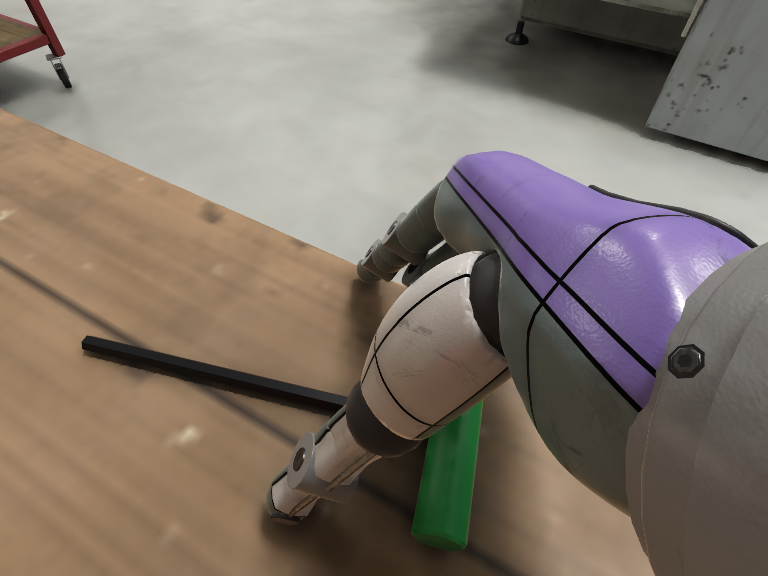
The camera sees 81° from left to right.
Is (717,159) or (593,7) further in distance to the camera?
(593,7)

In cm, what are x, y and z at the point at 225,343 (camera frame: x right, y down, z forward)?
(-7.0, 2.5, 20.0)

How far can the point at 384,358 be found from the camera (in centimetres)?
10.2

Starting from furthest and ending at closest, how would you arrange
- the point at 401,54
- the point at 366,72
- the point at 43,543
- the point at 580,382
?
the point at 401,54, the point at 366,72, the point at 43,543, the point at 580,382

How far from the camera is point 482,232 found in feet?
0.326

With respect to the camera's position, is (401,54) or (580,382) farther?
(401,54)

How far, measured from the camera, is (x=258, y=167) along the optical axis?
1796 millimetres

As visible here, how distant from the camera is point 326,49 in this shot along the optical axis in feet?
8.293

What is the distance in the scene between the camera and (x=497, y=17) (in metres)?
2.895

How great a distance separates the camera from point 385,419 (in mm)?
106

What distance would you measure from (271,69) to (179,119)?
24.00 inches

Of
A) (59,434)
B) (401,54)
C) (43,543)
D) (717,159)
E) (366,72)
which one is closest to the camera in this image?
(43,543)

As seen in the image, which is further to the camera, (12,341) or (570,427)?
(12,341)

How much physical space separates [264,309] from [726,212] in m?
1.998

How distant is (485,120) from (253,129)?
3.429 feet

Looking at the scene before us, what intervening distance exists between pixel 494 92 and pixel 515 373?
2.435m

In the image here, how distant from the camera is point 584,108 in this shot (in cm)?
215.6

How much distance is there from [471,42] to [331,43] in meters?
0.815

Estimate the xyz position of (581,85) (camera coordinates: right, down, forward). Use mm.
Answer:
(1013, -1039, 2309)

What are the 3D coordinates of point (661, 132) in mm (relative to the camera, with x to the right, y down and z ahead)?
(1251, -701, 2030)

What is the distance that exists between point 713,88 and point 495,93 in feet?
2.936

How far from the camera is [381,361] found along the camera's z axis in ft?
0.336

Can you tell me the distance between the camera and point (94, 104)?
2086 millimetres
